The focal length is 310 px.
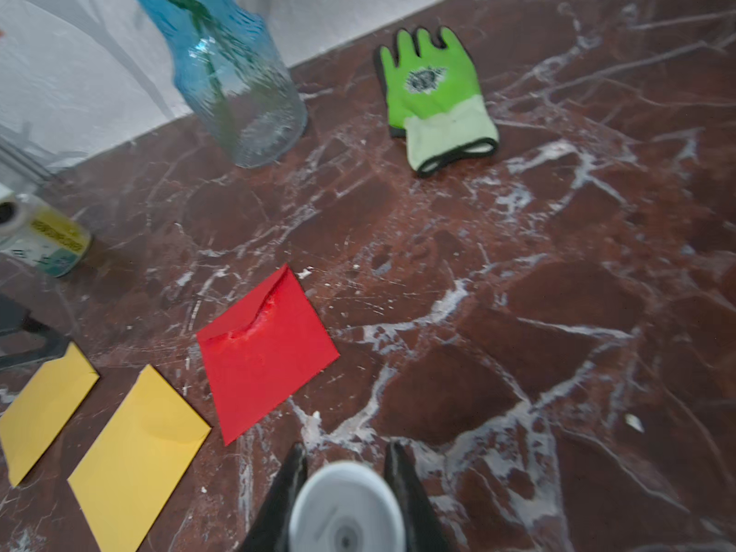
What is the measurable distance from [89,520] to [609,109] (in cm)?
53.5

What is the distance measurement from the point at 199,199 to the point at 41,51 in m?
0.444

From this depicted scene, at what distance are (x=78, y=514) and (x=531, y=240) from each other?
420 mm

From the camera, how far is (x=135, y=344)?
31.3 cm

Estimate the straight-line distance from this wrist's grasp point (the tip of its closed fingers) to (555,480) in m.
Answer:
0.142

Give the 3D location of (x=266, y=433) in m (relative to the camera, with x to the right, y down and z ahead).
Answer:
(-0.078, 0.111, 0.228)

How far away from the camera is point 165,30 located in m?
0.300

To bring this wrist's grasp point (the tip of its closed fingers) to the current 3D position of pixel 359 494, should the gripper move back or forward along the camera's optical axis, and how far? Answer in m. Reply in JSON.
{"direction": "back", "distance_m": 0.023}

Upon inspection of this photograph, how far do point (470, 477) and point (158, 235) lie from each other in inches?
17.08

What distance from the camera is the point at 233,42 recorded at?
31.6 centimetres

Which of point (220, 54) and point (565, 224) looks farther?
point (220, 54)

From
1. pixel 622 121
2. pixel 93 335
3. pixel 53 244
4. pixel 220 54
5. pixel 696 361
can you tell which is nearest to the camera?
pixel 696 361

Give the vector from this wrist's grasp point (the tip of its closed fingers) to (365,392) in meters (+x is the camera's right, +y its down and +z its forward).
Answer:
(0.004, 0.027, 0.129)

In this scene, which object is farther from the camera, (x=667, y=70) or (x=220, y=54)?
(x=220, y=54)

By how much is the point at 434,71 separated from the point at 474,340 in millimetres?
282

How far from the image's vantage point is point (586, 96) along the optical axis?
11.56 inches

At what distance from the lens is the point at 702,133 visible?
24.6 cm

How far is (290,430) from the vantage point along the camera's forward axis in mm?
224

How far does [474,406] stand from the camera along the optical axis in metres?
0.200

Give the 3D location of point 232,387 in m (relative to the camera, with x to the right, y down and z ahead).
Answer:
(-0.115, 0.087, 0.252)

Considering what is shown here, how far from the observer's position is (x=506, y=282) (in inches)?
9.19

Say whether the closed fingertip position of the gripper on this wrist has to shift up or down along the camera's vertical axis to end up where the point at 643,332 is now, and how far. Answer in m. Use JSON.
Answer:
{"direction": "up", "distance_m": 0.020}

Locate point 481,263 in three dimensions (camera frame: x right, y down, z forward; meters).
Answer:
(0.085, -0.008, 0.246)

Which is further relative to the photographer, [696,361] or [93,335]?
[93,335]

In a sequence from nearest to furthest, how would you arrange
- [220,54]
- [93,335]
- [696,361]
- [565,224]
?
1. [696,361]
2. [565,224]
3. [220,54]
4. [93,335]

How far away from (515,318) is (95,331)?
1.450 feet

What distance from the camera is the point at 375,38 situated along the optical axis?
1.524ft
